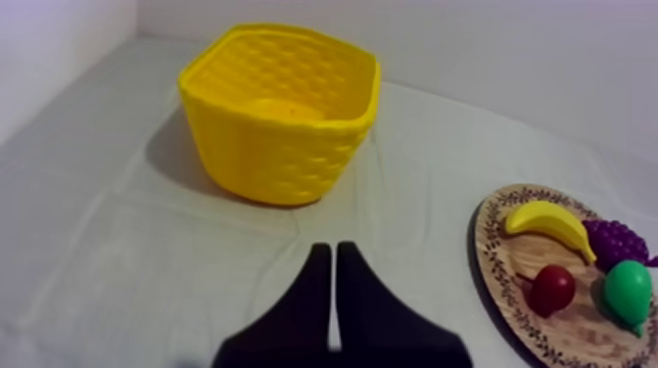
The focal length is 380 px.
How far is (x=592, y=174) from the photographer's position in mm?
612

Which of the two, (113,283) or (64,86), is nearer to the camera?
(113,283)

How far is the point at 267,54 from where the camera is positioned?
1.571 ft

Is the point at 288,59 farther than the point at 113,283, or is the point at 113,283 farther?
the point at 288,59

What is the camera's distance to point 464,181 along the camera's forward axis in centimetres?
49.3

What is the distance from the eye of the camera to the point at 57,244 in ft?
0.96

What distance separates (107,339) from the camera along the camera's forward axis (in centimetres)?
24.2

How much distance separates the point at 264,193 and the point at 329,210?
7.5 cm

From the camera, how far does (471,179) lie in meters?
0.50

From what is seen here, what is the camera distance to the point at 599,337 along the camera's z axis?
0.33 m

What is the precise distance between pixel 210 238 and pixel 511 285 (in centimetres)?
30.7

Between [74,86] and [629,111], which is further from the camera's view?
[629,111]

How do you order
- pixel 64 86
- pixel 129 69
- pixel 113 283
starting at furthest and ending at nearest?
pixel 129 69, pixel 64 86, pixel 113 283

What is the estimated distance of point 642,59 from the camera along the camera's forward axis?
56.7cm

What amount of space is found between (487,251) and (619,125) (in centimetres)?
60.1

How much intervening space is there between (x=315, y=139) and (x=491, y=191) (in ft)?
0.97

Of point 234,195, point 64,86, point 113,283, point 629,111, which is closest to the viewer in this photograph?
point 113,283

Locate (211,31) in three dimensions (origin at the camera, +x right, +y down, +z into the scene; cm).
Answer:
(-21.7, -28.7, 63.5)

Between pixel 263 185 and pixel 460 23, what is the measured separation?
0.48 meters

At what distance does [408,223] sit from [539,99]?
1.557ft

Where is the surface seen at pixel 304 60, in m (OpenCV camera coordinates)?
(-0.033, -0.171, 0.490)

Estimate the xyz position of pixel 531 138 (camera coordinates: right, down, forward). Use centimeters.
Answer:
(38.9, -9.3, 64.8)

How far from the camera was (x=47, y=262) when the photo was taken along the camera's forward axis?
0.27m
